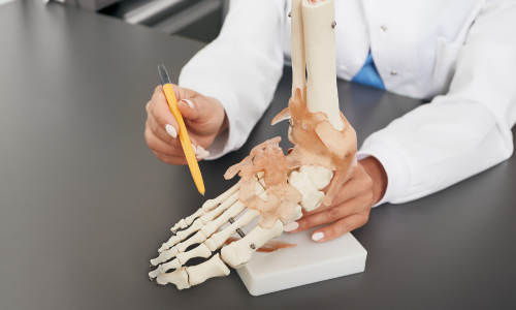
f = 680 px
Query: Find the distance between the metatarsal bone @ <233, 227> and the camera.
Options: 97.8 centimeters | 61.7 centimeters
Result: 61.7 centimeters
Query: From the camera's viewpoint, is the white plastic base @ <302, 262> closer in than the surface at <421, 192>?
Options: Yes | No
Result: Yes
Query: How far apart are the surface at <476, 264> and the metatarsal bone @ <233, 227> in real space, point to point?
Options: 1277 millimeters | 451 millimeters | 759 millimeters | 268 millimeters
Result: 268 millimeters
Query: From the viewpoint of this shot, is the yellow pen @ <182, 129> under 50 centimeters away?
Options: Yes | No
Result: No
